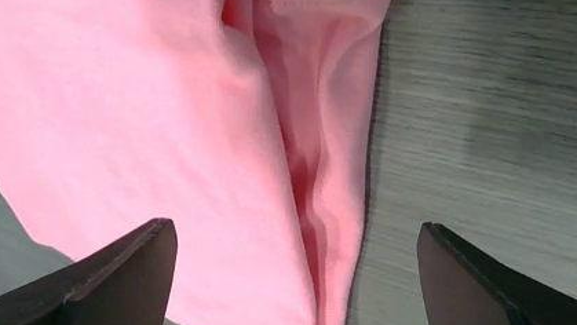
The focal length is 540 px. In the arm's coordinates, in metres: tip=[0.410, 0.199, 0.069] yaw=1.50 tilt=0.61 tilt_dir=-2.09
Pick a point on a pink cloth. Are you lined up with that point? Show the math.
Pink cloth: at (150, 39)
Where the gripper would land, going straight down: (361, 157)
Offset right in the image ~ -0.057 m
Offset up in the image ~ 0.039 m
Image right, in the arm's axes = (cos(yaw), sin(yaw)) = (cos(1.50), sin(1.50)) = (0.071, 0.997)
Image up, in the arm's axes = (-sin(yaw), cos(yaw)) = (-0.997, 0.071)
Move = offset right * image right + offset up * image up = -0.057 * (0.071, 0.997) + 0.039 * (-0.997, 0.071) = (-0.043, -0.054) m
Target = tip + move = (0.410, 0.199) + (-0.043, -0.054) = (0.367, 0.145) m
Distance to move = sqrt((-0.043)**2 + (-0.054)**2) = 0.069 m
Lined up (within 0.02 m)? 0.069 >= 0.02, so no
